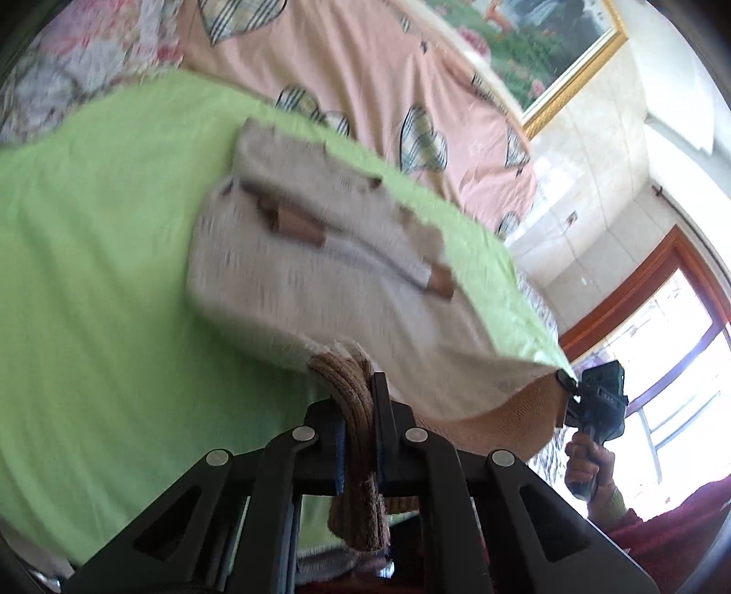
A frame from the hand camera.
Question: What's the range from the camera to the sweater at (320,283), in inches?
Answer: approximately 11in

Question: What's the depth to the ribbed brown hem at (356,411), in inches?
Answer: approximately 4in

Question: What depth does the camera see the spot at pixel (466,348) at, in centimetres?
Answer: approximately 39cm

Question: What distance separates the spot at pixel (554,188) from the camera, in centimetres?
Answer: approximately 120cm

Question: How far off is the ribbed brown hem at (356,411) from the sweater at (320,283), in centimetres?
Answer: approximately 21cm

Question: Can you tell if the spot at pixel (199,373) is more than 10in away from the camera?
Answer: no

